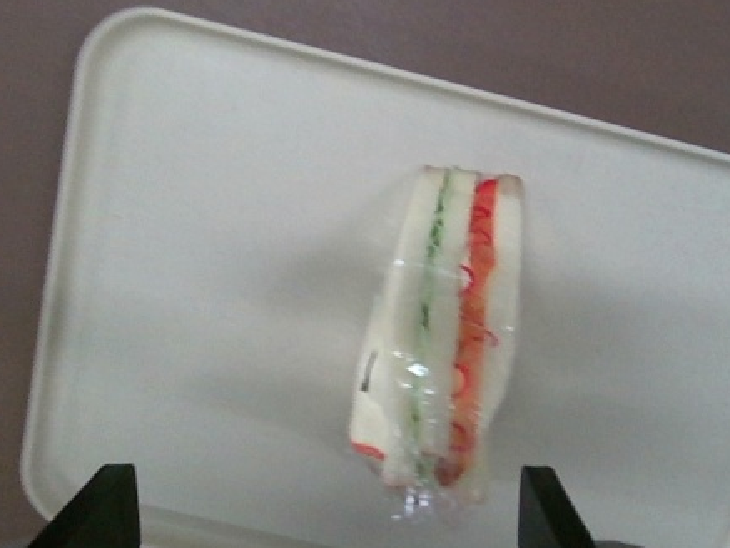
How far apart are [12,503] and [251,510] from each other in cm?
13.0

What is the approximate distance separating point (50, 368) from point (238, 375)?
0.096 m

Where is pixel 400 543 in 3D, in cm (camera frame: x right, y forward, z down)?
(1.9, 34.5, 14.4)

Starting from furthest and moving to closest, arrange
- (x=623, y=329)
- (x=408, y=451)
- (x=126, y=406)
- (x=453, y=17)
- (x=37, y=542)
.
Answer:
1. (x=126, y=406)
2. (x=623, y=329)
3. (x=453, y=17)
4. (x=408, y=451)
5. (x=37, y=542)

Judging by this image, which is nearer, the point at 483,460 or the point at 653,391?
the point at 483,460

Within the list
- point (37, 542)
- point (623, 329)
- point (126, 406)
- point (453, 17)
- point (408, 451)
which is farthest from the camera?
point (126, 406)

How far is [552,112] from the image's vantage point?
29.1 centimetres

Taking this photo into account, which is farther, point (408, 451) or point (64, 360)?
point (64, 360)

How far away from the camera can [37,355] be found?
13.04 inches

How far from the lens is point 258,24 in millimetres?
293

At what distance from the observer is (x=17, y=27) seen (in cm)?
29.9

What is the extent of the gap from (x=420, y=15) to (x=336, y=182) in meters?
0.084

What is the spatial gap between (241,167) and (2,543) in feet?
0.811

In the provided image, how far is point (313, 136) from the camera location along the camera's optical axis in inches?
11.85

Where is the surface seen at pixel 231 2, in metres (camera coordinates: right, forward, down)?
(-0.060, 0.291, -0.122)

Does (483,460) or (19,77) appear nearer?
(483,460)

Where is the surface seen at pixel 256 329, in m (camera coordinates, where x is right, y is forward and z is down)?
(-0.054, 0.323, 0.028)

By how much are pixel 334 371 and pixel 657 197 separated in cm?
17.6

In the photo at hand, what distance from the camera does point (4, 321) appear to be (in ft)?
1.084

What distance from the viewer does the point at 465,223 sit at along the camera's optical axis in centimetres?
27.0

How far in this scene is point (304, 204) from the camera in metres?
0.308

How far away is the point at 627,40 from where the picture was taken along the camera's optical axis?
0.285m

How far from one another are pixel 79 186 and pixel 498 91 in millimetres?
202
